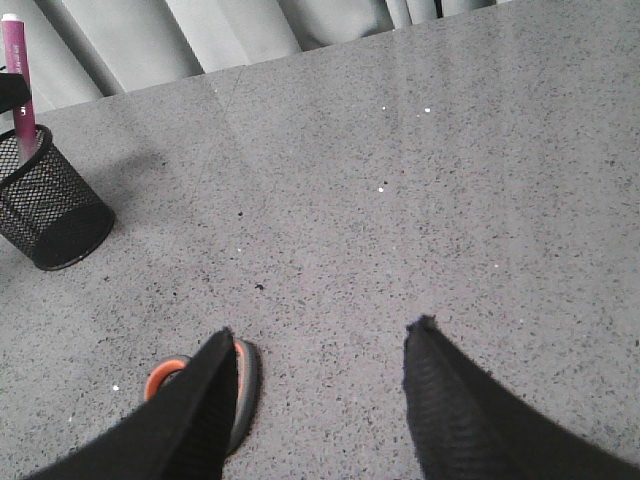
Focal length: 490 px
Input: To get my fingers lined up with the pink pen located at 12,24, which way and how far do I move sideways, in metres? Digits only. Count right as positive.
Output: -0.244
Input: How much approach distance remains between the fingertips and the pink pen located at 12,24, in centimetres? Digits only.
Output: 33.0
